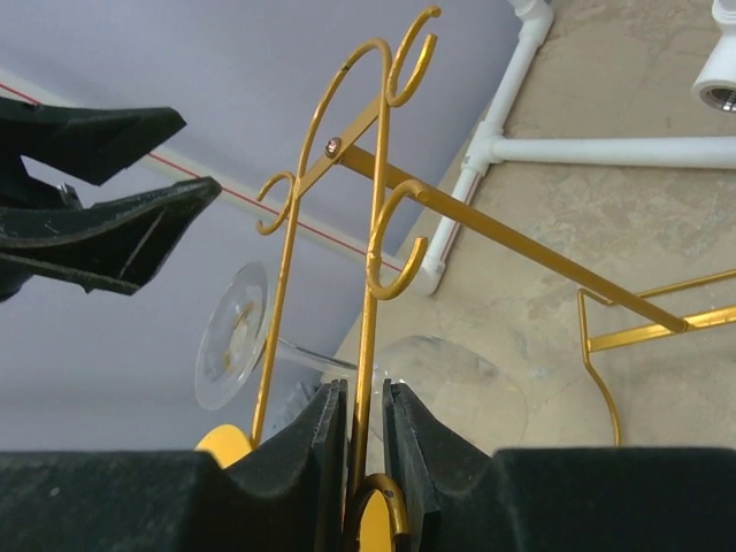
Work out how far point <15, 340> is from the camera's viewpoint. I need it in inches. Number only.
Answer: 25.1
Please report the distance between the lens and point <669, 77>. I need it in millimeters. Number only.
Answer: 482
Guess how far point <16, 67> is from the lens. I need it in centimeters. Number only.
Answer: 52.2
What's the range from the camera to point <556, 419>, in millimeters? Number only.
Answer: 450
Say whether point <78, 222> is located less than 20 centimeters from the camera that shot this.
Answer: no
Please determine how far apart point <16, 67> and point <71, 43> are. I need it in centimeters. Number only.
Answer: 6.1
